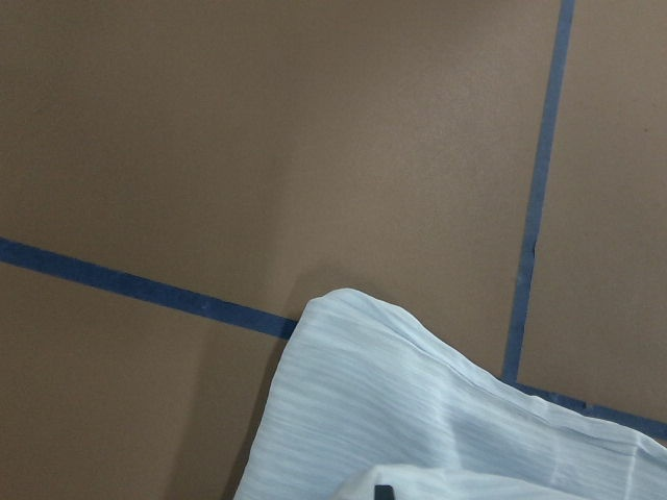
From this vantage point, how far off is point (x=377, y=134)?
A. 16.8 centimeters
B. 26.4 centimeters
B.
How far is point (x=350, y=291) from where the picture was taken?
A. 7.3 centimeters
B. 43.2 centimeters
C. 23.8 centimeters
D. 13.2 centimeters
C.
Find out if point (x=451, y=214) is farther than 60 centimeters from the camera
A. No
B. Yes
A.
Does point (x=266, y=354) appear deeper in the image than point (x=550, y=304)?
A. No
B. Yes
A.
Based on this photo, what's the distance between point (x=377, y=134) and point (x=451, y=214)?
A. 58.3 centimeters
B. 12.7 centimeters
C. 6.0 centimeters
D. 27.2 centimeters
C.
